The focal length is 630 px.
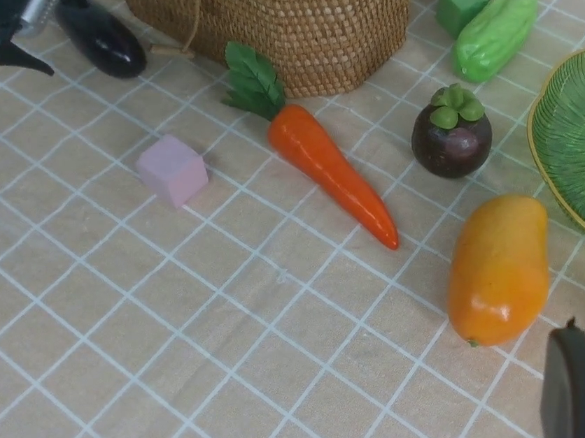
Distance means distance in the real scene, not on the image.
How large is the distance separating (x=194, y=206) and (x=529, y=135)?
10.43 inches

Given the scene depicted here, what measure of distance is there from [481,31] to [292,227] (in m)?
0.238

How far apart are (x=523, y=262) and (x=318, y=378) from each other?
0.508ft

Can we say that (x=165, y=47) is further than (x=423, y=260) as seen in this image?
Yes

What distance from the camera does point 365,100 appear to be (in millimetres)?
559

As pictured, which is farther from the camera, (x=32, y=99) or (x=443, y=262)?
(x=32, y=99)

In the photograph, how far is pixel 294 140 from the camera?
1.632 ft

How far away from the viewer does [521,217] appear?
0.419 meters

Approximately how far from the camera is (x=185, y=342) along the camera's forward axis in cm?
44.2

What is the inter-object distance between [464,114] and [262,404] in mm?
254

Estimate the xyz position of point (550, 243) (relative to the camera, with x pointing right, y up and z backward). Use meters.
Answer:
(0.195, -0.019, -0.464)

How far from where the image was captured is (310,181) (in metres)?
0.512

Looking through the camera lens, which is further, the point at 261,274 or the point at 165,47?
the point at 165,47

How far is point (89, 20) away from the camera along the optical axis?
54.7cm

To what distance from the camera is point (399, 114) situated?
54.7 centimetres

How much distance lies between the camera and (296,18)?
0.487 m

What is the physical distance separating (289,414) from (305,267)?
0.108 m

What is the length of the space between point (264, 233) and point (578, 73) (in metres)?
0.299

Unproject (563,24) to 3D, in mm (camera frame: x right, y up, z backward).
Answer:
(266, 193, -604)

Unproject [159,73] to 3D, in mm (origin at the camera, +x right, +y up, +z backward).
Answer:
(-119, 132, -591)

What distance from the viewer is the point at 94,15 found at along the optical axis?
1.804 ft
